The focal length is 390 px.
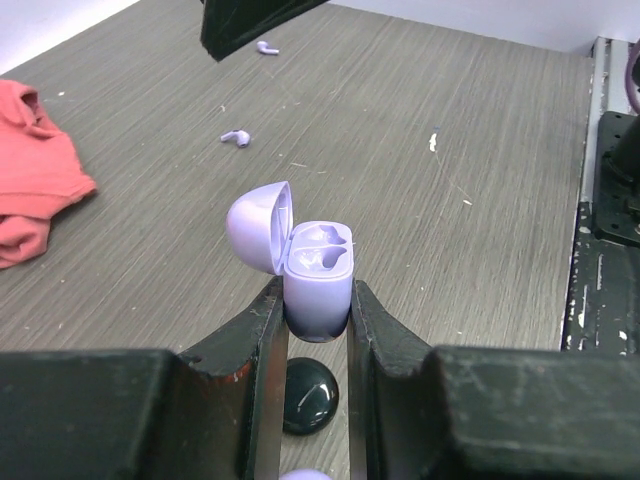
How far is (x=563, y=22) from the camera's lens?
56.9 cm

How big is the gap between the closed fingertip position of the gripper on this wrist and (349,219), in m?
0.21

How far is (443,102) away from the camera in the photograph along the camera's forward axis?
0.47 meters

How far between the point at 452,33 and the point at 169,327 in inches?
22.47

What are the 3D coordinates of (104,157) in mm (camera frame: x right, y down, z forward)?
(-228, -89, 410)

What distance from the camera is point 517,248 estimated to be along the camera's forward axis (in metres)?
0.34

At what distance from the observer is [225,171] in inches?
15.63

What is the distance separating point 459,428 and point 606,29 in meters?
0.74

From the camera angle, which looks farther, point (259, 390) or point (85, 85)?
point (85, 85)

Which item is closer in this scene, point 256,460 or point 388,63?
point 256,460

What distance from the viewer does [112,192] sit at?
0.38m

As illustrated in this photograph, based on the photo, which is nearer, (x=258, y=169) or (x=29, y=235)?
(x=29, y=235)

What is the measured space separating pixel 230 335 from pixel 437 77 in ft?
1.68

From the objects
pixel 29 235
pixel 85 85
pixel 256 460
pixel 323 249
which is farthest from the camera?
pixel 85 85

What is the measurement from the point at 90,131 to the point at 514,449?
1.676 feet

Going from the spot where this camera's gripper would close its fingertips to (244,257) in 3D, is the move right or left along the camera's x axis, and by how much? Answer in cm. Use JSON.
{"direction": "left", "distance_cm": 2.0}

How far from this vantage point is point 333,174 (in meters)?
0.39

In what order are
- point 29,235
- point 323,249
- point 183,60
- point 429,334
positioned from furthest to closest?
point 183,60
point 29,235
point 429,334
point 323,249

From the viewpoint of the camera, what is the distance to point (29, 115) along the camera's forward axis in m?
0.39

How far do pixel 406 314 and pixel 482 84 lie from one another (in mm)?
354

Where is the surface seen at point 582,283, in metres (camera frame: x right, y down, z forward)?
(0.214, 0.034, 0.316)

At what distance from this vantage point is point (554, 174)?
396mm

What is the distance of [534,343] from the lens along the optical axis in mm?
285

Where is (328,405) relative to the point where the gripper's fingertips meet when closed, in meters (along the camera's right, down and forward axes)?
(0.007, 0.085, 0.093)

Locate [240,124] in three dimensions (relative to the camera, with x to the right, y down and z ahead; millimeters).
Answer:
(-91, -133, 445)

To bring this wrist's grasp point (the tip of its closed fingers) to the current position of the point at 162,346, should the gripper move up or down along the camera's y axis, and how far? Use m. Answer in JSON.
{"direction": "down", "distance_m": 0.059}

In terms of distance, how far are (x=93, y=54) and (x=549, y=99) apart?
61.1 cm
